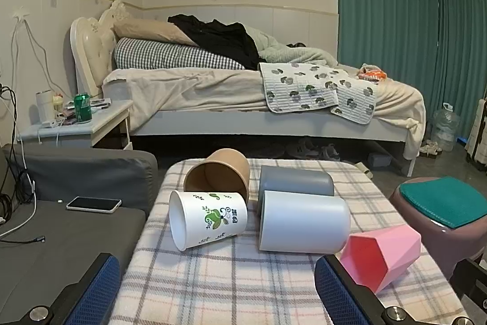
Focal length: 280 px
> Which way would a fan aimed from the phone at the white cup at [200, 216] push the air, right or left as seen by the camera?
right
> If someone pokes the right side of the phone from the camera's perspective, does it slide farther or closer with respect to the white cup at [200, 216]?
farther
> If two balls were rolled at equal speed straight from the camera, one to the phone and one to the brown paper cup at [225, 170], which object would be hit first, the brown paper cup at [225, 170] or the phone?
the brown paper cup
